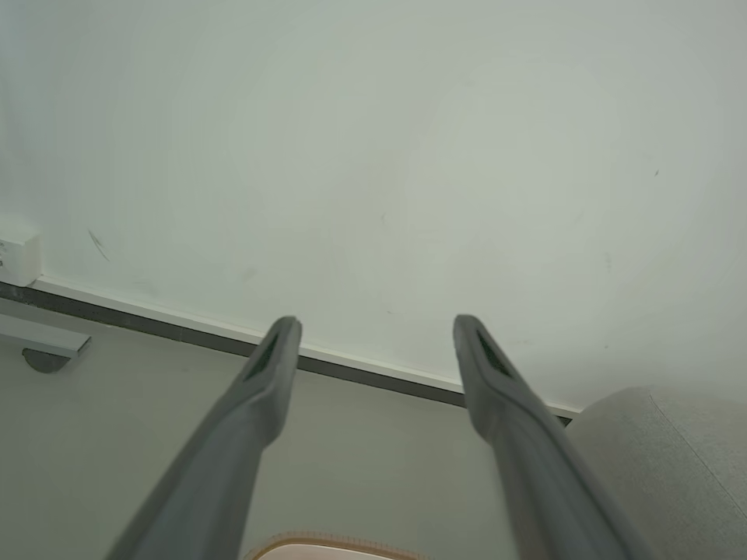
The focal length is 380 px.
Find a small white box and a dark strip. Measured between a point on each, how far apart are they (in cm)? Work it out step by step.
Small white box: pixel (8, 250), depth: about 60.9 cm
Dark strip: pixel (180, 330), depth: about 75.2 cm
Offset across the image: about 27.1 cm
Depth offset = 75.2 - 60.9 = 14.3 cm
Total distance = sqrt(offset across the image^2 + depth offset^2) = sqrt(27.1^2 + 14.3^2) = 30.6 cm
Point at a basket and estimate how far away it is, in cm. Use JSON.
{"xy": [328, 538], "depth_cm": 41.7}
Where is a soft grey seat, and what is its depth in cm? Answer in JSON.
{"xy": [710, 475], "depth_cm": 44.2}
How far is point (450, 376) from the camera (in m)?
0.843
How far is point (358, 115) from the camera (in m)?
0.562
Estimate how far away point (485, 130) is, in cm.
57.6
